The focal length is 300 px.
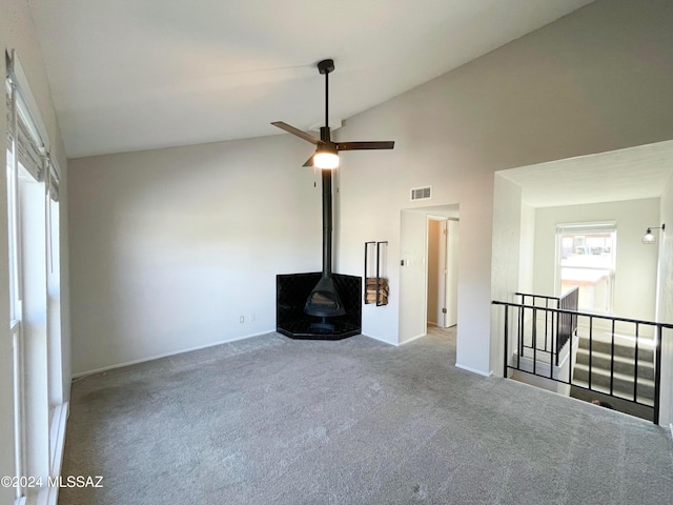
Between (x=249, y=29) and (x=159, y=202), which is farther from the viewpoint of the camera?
(x=159, y=202)

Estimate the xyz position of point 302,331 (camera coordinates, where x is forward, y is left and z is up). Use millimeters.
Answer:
(4844, 558, -1297)

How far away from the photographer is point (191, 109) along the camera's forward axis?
115 inches

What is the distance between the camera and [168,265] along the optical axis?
406 cm

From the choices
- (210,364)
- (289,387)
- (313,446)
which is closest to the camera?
(313,446)

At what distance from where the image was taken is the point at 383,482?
6.39ft

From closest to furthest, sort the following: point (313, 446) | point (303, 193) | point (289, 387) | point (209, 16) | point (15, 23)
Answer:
1. point (15, 23)
2. point (209, 16)
3. point (313, 446)
4. point (289, 387)
5. point (303, 193)

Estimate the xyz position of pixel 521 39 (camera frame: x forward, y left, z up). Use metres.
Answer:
(3.11, -1.93, 2.23)

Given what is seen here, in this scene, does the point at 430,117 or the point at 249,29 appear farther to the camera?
the point at 430,117

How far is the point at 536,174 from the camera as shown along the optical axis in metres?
3.43

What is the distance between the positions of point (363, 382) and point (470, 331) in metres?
1.49

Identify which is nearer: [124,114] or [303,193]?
[124,114]

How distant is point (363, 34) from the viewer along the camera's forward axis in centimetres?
257

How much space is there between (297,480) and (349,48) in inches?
137

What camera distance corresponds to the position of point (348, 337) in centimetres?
493

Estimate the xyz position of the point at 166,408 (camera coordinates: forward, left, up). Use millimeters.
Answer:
(2816, 1613, -1483)

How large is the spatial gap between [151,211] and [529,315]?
638 cm

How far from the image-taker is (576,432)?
8.10ft

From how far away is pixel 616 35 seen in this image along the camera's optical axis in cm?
253

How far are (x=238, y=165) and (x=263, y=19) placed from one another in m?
2.78

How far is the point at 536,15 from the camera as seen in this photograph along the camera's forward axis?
2.78 metres

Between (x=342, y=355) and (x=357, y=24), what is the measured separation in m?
3.72

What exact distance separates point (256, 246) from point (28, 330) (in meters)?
3.15
